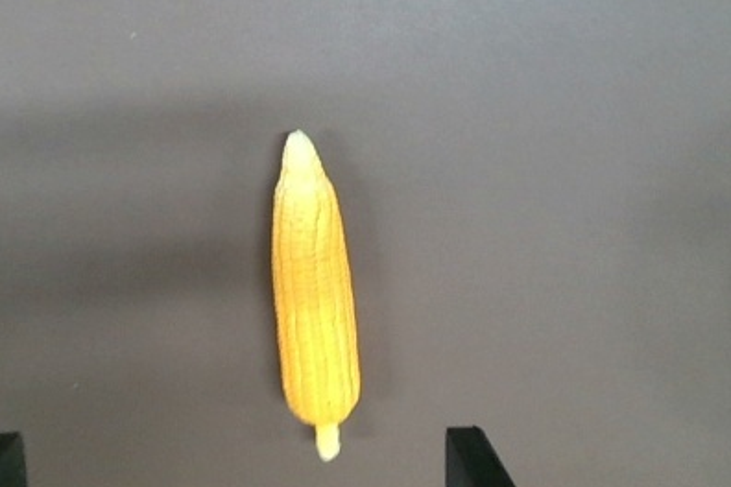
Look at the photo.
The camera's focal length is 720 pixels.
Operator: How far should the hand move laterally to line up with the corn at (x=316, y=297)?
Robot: right: 3 centimetres
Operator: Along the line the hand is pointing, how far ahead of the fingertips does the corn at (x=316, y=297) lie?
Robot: 26 centimetres
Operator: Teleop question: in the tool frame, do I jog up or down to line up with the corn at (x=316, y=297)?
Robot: down
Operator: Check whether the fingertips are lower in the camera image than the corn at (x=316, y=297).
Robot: yes
